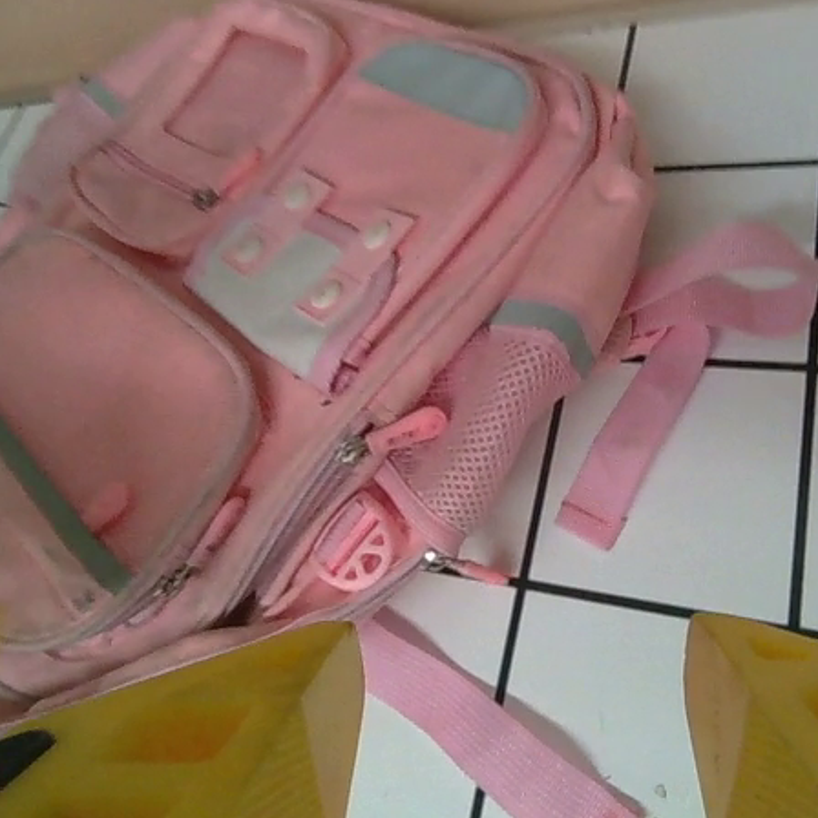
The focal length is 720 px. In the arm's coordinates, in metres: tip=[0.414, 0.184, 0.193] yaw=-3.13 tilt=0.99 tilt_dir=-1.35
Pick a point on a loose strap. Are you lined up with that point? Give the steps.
Loose strap: pixel (468, 713)
Where the gripper would land if it went straight down: (687, 728)
Offset right in the image ≈ -0.080 m
Offset up in the image ≈ 0.008 m
Image right, in the arm's axes = (cos(yaw), sin(yaw)) = (cos(-3.13), sin(-3.13)) = (-1.000, -0.012)
Image up, in the arm's axes = (-sin(yaw), cos(yaw)) = (0.012, -1.000)
Move = offset right × image right + offset up × image up = -0.080 × (-1.000, -0.012) + 0.008 × (0.012, -1.000) = (0.080, -0.007) m
New position = tip + move = (0.414, 0.184) + (0.080, -0.007) = (0.494, 0.177) m
Distance to move = √(0.080² + (-0.007)²) = 0.080 m
Lined up (within 0.02 m)? 0.080 ≥ 0.02, so no
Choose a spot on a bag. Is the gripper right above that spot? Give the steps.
Bag: pixel (285, 293)
Where the gripper would land if it went straight down: (687, 728)
Offset right in the image ≈ -0.138 m
Offset up in the image ≈ 0.171 m
Image right, in the arm's axes = (cos(yaw), sin(yaw)) = (cos(-3.13), sin(-3.13)) = (-1.000, -0.012)
Image up, in the arm's axes = (-sin(yaw), cos(yaw)) = (0.012, -1.000)
Move = offset right × image right + offset up × image up = -0.138 × (-1.000, -0.012) + 0.171 × (0.012, -1.000) = (0.140, -0.169) m
New position = tip + move = (0.414, 0.184) + (0.140, -0.169) = (0.554, 0.015) m
Distance to move = √(0.140² + (-0.169)²) = 0.219 m
Lined up (within 0.02 m)? 0.219 ≥ 0.02, so no
